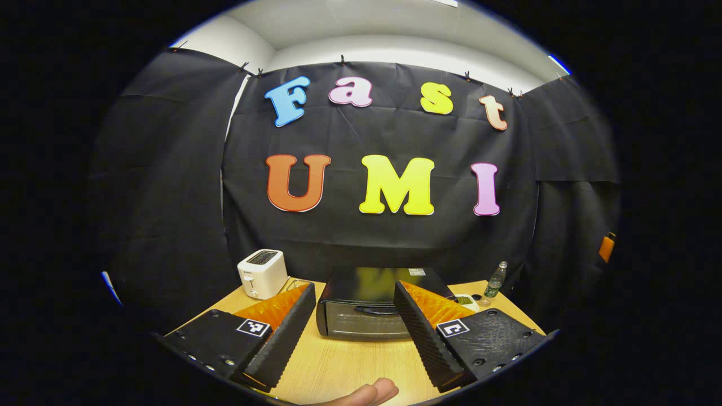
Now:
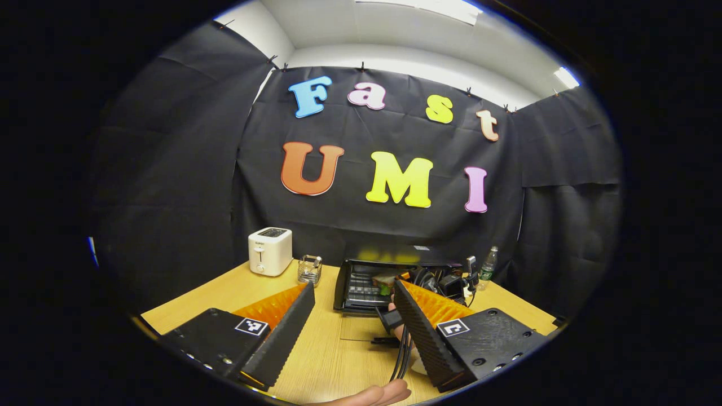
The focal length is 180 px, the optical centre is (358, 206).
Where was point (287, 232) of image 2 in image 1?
[278, 255]
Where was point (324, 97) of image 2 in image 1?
[303, 100]
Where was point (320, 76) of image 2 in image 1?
[296, 78]
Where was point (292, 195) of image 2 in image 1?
[281, 213]
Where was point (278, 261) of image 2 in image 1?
[269, 287]
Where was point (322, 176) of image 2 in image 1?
[310, 190]
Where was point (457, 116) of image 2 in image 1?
[457, 104]
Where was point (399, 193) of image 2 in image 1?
[396, 200]
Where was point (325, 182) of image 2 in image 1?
[314, 196]
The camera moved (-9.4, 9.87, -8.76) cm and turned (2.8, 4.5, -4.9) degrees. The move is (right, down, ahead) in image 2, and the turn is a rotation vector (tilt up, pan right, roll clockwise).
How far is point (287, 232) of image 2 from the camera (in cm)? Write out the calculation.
In image 1: (278, 255)
Lens distortion: too large to triangulate
Depth by eye ≈ 66.2 cm
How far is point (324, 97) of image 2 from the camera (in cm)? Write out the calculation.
In image 1: (303, 100)
Lens distortion: too large to triangulate
Depth by eye ≈ 84.5 cm
